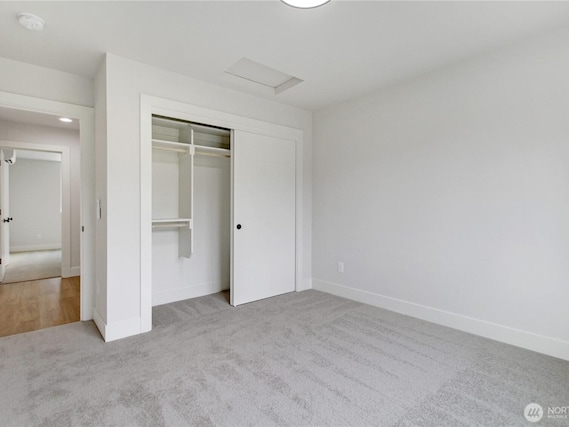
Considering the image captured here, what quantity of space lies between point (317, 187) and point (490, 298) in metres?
2.44

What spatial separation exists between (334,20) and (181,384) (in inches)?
107

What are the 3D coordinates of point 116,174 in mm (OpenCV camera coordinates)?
(-1483, -346, 2792)

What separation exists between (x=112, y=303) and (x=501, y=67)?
3.94 metres

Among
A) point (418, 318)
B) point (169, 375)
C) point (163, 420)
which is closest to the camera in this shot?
point (163, 420)

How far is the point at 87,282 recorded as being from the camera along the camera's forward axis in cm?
329

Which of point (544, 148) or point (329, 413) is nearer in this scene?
point (329, 413)

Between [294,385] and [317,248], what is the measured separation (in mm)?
2470

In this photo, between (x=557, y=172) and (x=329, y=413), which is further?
(x=557, y=172)

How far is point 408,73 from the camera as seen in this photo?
3.06 m

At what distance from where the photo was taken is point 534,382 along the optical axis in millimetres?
1984

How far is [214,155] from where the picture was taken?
13.3ft

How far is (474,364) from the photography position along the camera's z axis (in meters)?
2.23

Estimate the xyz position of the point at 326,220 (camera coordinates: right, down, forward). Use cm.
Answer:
(58, 10, 423)

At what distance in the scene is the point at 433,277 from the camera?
3069 mm

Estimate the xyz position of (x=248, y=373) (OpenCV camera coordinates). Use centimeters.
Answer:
(-25, 112, 217)

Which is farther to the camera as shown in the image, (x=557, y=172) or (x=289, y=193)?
(x=289, y=193)

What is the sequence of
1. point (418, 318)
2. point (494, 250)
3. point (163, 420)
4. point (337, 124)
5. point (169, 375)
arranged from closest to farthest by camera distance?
point (163, 420) → point (169, 375) → point (494, 250) → point (418, 318) → point (337, 124)

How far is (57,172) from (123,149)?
783 cm

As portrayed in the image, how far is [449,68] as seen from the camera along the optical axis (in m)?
2.90

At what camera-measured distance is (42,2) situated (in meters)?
2.10

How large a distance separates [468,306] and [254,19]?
120 inches

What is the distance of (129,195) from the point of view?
2857 millimetres
